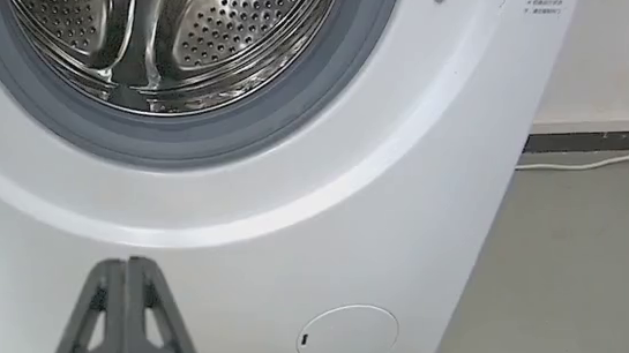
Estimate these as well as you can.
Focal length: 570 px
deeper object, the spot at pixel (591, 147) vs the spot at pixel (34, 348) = spot at pixel (591, 147)
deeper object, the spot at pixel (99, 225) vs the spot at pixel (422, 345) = spot at pixel (422, 345)
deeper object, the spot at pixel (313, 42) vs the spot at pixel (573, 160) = spot at pixel (573, 160)
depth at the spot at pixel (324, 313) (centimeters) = 63.5
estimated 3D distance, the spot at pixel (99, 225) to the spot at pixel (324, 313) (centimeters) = 26.6
